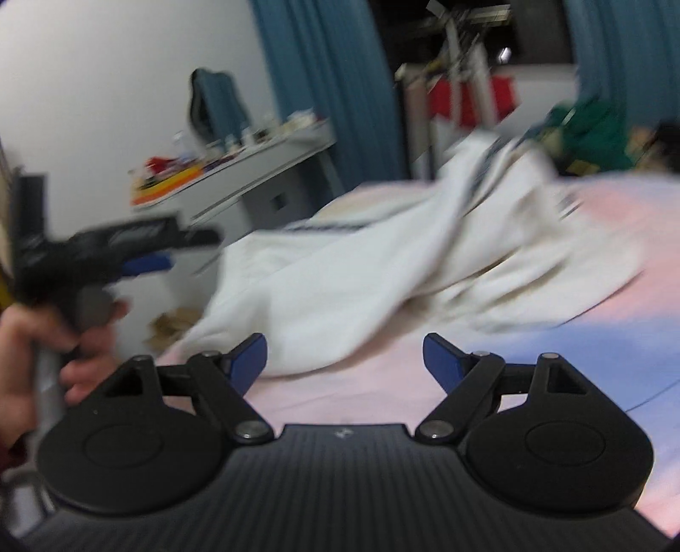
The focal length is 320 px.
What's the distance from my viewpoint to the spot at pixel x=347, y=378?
12.6 inches, roughly.
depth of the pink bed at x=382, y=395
Approximately 11.5 inches.
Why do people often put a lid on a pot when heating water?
A lid traps heat, so the water boils sooner and less energy is used.
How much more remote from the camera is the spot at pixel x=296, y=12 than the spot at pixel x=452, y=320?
by 50.7 inches
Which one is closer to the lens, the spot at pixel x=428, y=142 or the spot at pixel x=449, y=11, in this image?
The spot at pixel x=449, y=11 is closer to the camera.
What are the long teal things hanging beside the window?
They are curtains.
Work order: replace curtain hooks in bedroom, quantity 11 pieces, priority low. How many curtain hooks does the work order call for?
11 pieces
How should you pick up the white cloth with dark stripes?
Pinch a loose fold of it gently and lift slowly so it doesn't snag or drag other things along.
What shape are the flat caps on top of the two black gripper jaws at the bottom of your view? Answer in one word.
Round
